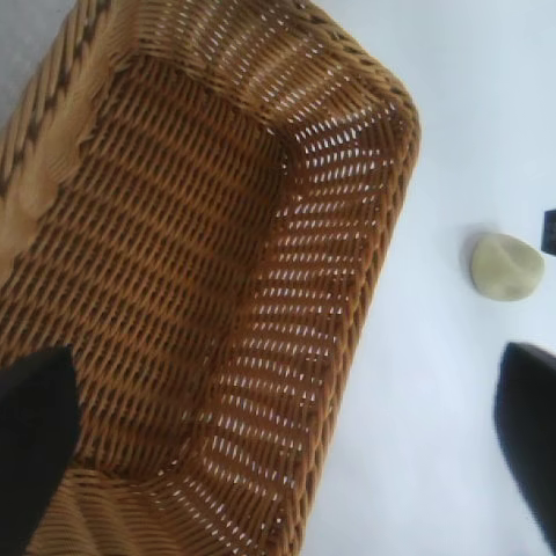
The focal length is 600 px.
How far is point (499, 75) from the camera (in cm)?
54.6
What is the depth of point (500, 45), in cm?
55.0
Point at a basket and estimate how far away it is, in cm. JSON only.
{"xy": [184, 266], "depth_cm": 33.1}
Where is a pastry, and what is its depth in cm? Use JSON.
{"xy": [506, 264], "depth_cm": 49.6}
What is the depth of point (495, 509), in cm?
50.9
